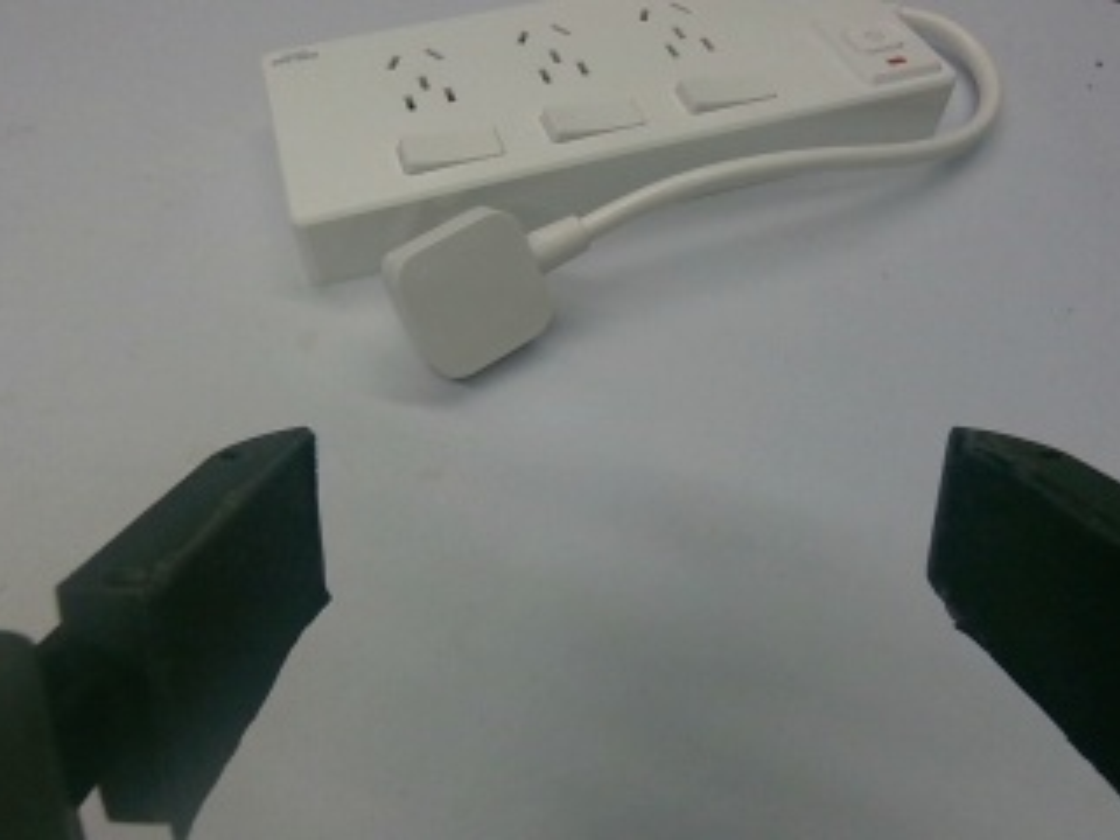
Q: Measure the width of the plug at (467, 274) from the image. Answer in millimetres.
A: Best guess: 37 millimeters.
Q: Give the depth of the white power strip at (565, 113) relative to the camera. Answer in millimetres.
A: Estimated at 227 millimeters.
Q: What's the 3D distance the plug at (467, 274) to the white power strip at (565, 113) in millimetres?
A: My estimate is 72 millimeters.
